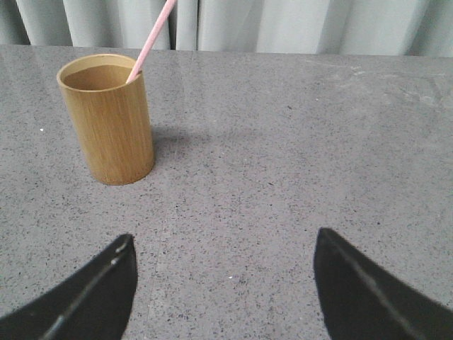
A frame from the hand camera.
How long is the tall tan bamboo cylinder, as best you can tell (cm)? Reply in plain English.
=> The longest visible dimension of the tall tan bamboo cylinder is 14.6 centimetres.
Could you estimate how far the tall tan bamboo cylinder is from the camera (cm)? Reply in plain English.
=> Relative to the camera, the tall tan bamboo cylinder sits at a depth of 34.8 centimetres.
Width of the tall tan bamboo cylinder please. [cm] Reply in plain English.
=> A gripper closing on the tall tan bamboo cylinder needs an opening of about 7.8 centimetres.
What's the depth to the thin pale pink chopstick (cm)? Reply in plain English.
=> From the viewpoint of this photo, the thin pale pink chopstick is 33.3 centimetres away.
